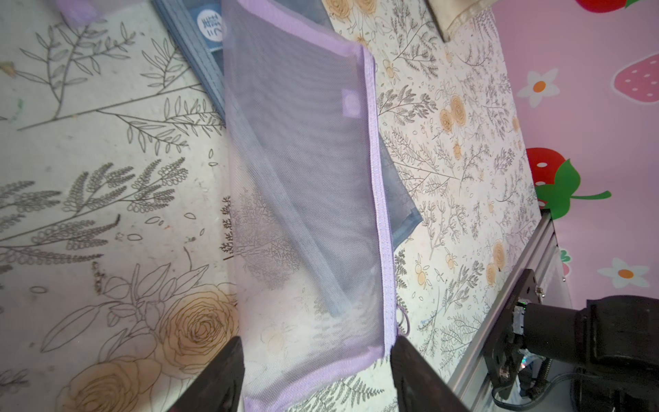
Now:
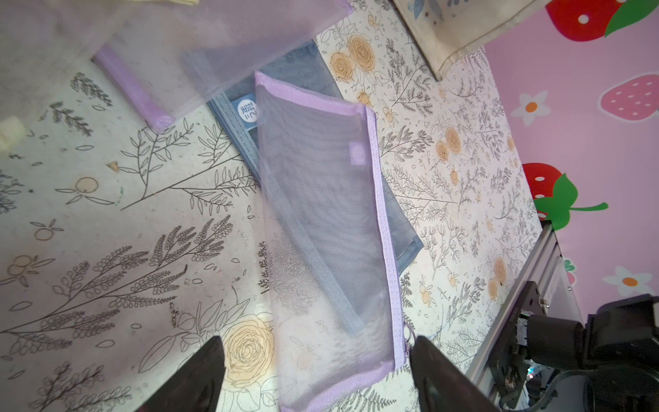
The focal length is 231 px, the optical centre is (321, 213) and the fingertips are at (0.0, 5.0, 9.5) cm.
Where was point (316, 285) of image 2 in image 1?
[296, 255]
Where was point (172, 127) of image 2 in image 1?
[102, 31]
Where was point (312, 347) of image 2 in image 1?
[287, 328]
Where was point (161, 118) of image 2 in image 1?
[81, 8]
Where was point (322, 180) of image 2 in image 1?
[307, 131]
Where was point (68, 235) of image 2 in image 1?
out of view
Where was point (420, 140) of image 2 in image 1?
[423, 105]
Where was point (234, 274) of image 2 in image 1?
[187, 232]
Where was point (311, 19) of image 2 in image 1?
out of view
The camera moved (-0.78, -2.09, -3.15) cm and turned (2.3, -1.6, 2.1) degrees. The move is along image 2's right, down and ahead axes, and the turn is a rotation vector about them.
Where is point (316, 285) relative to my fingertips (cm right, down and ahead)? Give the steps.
In image 1: (296, 255)
Lens distortion: small, but non-square pixels can throw off triangulation
Depth ≈ 18.2 cm
Right of the camera ≈ -0.4 cm
Down from the camera ≈ 5.3 cm
From the fingertips = (right, down, depth) - fingertips = (-0.4, 5.3, 18.2) - (0.0, 5.0, 9.5) = (-0.4, 0.3, 8.7) cm
Between the fingers? no
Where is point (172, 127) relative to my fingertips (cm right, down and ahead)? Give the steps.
In image 1: (102, 31)
Lens distortion: small
With the camera's turn undone = (102, 31) rotated by (-2.3, 1.6, -2.1) degrees = (114, 57)
Parallax in y = 57 - 127 = -70 px
Pixels from centre = 57 - 213 = -156 px
Depth = (focal length * move down - pixels from centre * move ahead) / parallax = (231 * (-2.09) - (-156) * (-3.15)) / (-70) = (-482.79 - 491.4) / (-70) = -974.19 / (-70) = 13.9 cm
Right of the camera ≈ -9.0 cm
Down from the camera ≈ -4.9 cm
From the fingertips = (right, down, depth) - fingertips = (-9.0, -4.9, 13.9) - (0.0, 5.0, 9.5) = (-9.0, -9.9, 4.4) cm
Between the fingers? no
